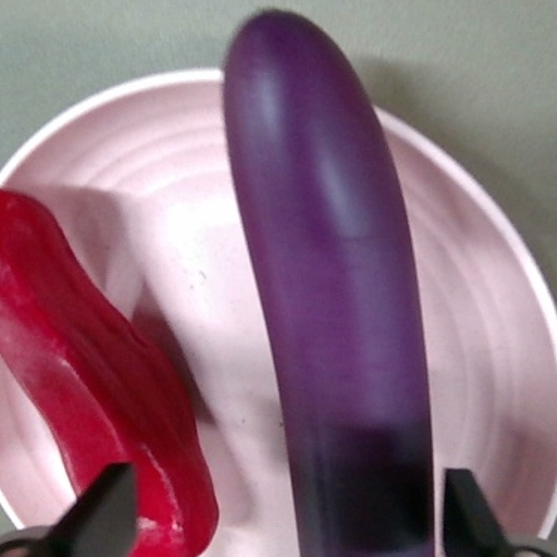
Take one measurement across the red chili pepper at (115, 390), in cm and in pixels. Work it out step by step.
Physical span ≈ 4.0 cm
Opposite edges: (49, 425), (169, 362)
Apparent span = √((169 - 49)² + (425 - 362)²) = 136 px
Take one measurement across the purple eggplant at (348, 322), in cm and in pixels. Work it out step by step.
Physical span ≈ 3.6 cm
Opposite edges: (269, 336), (420, 311)
Apparent span = √((420 - 269)² + (336 - 311)²) = 153 px
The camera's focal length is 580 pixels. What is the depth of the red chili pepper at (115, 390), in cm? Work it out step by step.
Distance = focal length × physical span / apparent span = 580 × 4.0 / 136 = 17.1 cm
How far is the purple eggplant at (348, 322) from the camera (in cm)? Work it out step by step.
Distance = focal length × physical span / apparent span = 580 × 3.6 / 153 = 13.6 cm
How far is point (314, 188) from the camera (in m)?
0.120
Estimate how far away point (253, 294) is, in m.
0.188
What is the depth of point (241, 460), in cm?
20.5
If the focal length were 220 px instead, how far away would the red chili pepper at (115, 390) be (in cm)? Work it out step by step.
Distance = focal length × physical span / apparent span = 220 × 4.0 / 136 = 6.5 cm
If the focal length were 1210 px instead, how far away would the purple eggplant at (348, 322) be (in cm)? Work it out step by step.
Distance = focal length × physical span / apparent span = 1210 × 3.6 / 153 = 28.5 cm
